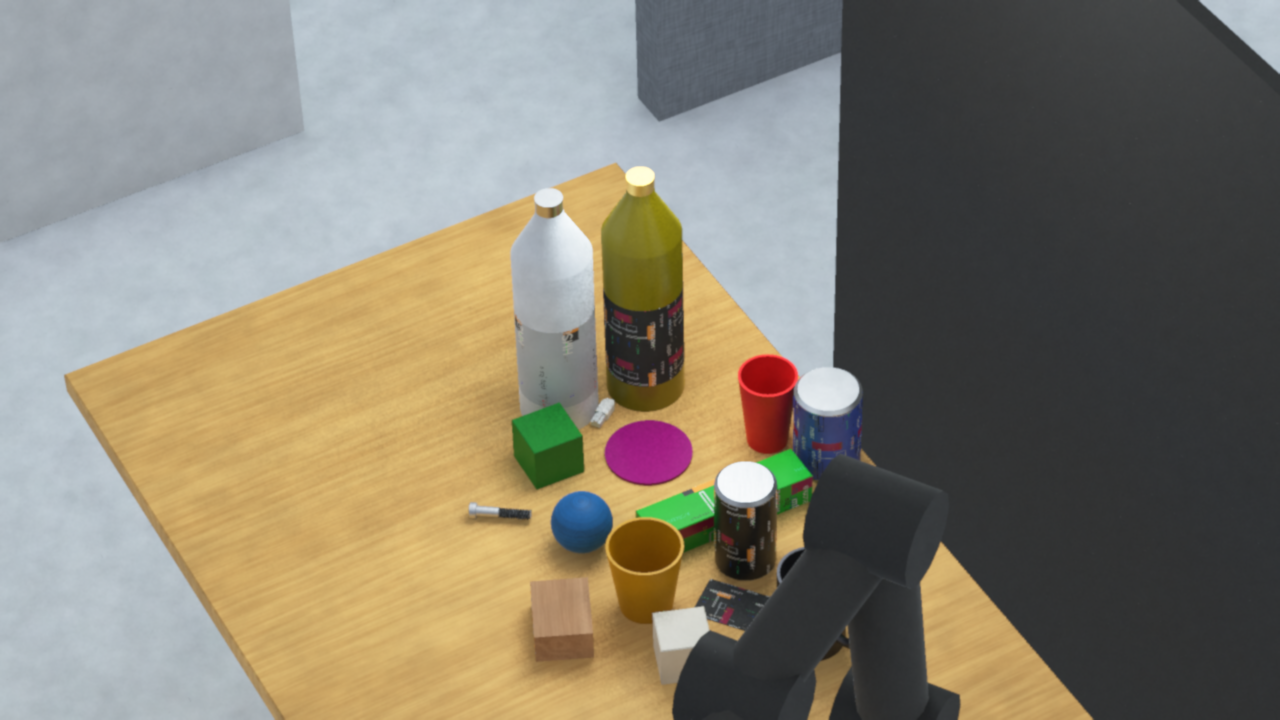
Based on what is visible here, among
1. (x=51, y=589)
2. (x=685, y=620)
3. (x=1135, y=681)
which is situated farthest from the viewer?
(x=51, y=589)

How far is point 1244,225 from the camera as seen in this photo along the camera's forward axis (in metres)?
3.541

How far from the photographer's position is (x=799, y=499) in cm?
373.2

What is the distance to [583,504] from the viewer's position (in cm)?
365.7

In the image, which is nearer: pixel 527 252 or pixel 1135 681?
pixel 527 252

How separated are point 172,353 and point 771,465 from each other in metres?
0.714

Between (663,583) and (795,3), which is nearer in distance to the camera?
(663,583)

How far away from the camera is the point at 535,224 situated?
143.82 inches

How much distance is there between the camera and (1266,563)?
375.9cm

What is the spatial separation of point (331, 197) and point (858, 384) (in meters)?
1.944

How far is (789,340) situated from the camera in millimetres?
5241

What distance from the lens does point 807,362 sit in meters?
5.207

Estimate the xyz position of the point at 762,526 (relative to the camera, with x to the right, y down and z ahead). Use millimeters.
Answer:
(128, 174, 3605)

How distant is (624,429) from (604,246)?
0.758 feet

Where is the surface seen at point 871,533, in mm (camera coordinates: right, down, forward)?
(203, 152, 3032)

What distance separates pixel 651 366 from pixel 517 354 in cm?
14.8

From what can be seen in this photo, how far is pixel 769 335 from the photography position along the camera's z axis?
5.250 metres
